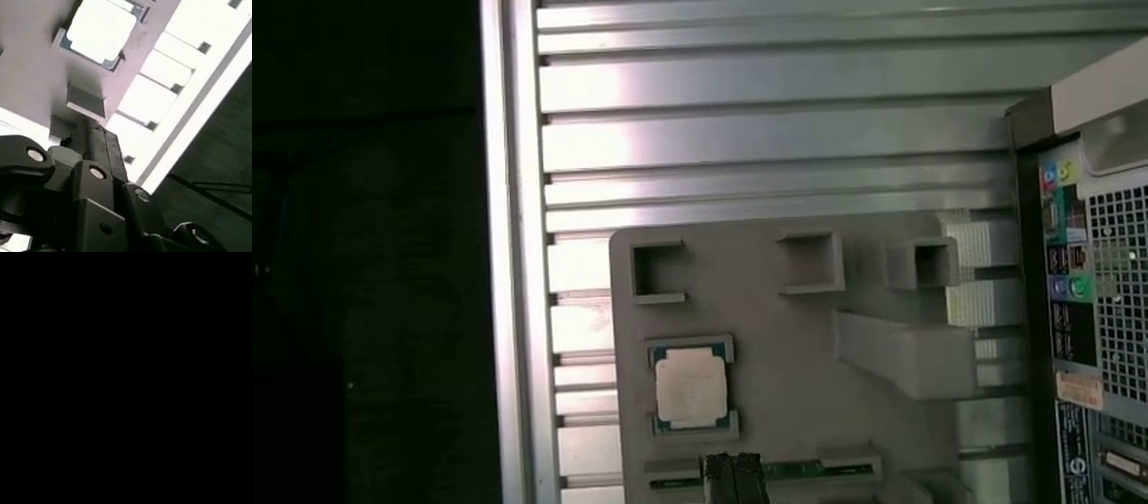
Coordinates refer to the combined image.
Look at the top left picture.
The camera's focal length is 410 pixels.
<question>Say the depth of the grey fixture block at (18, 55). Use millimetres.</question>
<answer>337 millimetres</answer>
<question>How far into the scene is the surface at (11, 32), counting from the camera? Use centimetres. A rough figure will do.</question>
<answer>33 centimetres</answer>
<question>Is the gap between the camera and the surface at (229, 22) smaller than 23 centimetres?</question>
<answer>nope</answer>
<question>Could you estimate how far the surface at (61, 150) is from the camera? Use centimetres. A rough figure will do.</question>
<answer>14 centimetres</answer>
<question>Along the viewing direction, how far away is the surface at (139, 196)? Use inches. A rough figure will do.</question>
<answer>5 inches</answer>
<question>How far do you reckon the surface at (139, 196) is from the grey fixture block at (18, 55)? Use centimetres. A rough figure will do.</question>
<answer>24 centimetres</answer>
